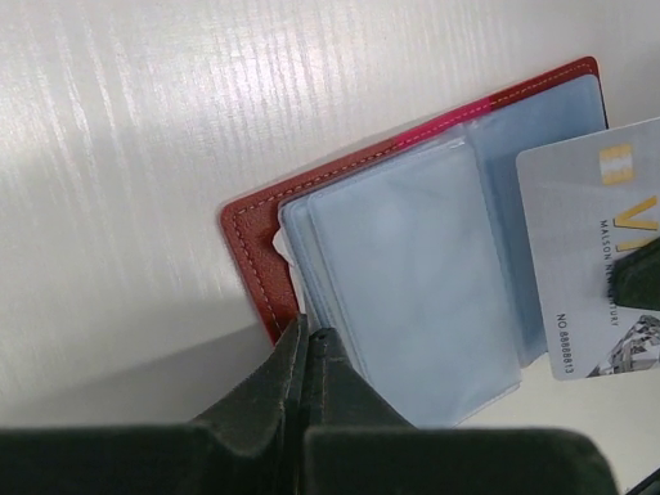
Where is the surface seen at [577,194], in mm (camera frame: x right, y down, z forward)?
(74, -16, 150)

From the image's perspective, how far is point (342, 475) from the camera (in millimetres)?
31

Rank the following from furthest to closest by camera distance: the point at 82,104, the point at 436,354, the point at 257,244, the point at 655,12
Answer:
the point at 655,12 > the point at 436,354 > the point at 257,244 > the point at 82,104

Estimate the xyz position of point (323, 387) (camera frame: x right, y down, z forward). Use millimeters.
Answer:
(-1, 27, 94)

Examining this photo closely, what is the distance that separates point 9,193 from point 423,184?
109 millimetres

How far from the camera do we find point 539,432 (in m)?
0.033

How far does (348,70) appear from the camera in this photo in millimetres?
151

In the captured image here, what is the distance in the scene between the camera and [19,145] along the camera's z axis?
0.116 m

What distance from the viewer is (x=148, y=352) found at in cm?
13.4

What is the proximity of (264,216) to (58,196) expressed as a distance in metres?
0.051

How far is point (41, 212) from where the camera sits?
11.9 cm

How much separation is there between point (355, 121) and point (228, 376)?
0.084 m

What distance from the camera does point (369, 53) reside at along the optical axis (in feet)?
0.504

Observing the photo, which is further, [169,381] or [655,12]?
[655,12]

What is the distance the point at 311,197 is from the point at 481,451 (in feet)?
0.375

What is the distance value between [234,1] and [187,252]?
0.067 meters

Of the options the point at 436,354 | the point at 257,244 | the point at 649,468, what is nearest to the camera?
the point at 257,244

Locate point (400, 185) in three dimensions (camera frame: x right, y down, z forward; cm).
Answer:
(2.1, -1.8, 15.2)

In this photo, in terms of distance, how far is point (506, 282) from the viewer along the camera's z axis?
173 mm

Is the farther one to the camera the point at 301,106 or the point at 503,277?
the point at 503,277

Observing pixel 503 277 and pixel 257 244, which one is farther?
pixel 503 277

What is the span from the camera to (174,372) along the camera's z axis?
137 millimetres

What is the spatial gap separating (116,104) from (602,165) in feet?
0.436
